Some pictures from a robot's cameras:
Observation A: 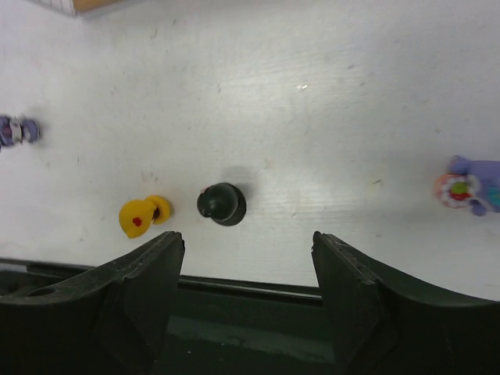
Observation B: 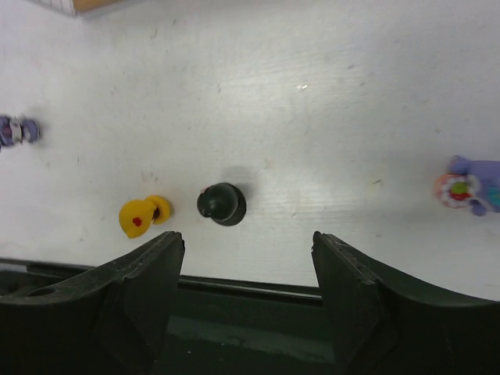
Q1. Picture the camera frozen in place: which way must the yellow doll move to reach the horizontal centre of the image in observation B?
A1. right

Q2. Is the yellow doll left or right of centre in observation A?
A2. left

